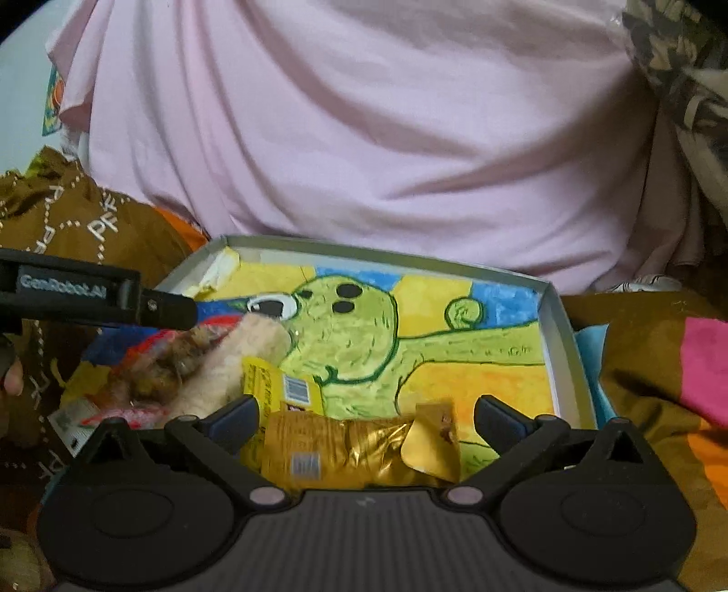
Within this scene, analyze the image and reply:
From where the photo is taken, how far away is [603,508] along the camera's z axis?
0.042 meters

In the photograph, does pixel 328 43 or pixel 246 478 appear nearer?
pixel 246 478

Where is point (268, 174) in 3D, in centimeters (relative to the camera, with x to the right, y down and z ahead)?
(-10.4, -15.0, 32.4)

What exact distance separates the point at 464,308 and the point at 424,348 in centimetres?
6.4

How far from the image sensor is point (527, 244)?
0.317m

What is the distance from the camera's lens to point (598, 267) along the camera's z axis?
30.3cm

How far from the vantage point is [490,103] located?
28.7cm

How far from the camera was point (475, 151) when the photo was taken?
29.7cm

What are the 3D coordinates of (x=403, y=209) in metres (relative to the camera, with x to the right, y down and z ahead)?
(0.036, -0.106, 0.320)

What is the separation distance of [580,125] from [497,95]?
0.099 meters

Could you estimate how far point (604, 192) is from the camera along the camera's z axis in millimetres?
304

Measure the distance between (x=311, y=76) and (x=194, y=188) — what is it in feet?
0.601

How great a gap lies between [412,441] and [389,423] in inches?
0.62

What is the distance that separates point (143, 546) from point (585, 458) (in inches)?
3.52

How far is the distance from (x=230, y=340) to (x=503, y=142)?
31.1cm

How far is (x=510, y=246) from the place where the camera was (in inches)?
12.60

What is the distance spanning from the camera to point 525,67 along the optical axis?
27.6 centimetres

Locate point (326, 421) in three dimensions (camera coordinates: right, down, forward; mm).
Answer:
(-21, 54, 167)

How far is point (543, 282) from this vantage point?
0.944ft

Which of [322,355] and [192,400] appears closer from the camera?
[192,400]

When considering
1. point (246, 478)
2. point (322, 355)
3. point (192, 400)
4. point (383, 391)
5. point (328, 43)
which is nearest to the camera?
point (246, 478)

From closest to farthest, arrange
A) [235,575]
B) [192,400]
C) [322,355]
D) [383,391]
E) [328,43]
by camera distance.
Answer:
1. [235,575]
2. [192,400]
3. [383,391]
4. [322,355]
5. [328,43]

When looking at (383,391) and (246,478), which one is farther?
(383,391)
